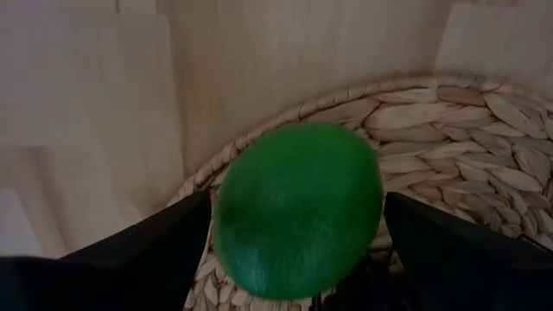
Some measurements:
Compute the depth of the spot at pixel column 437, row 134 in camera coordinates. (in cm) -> The spot at pixel column 437, row 134 sits 15.9 centimetres from the camera.
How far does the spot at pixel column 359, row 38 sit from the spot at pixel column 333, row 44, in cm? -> The distance of the spot at pixel column 333, row 44 from the spot at pixel column 359, row 38 is about 1.4 centimetres.
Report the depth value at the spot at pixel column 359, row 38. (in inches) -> The estimated depth of the spot at pixel column 359, row 38 from the camera is 5.5 inches.
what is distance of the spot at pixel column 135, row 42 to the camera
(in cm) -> The distance between the lens and the spot at pixel column 135, row 42 is 12.8 centimetres.
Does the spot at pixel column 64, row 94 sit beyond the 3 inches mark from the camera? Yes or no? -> Yes.
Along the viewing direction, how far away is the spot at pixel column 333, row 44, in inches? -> The estimated depth of the spot at pixel column 333, row 44 from the camera is 5.5 inches.
